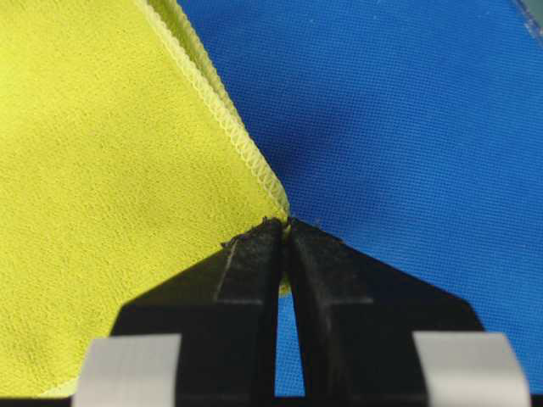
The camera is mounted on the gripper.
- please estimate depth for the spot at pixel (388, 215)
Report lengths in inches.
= 9.2
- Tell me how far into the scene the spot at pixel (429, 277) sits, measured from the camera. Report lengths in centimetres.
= 23.2
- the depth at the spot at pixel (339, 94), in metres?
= 0.236
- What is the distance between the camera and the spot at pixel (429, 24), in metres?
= 0.243
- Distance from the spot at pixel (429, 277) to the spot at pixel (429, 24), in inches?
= 4.4
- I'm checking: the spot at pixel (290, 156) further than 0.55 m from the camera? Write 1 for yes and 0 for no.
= 0
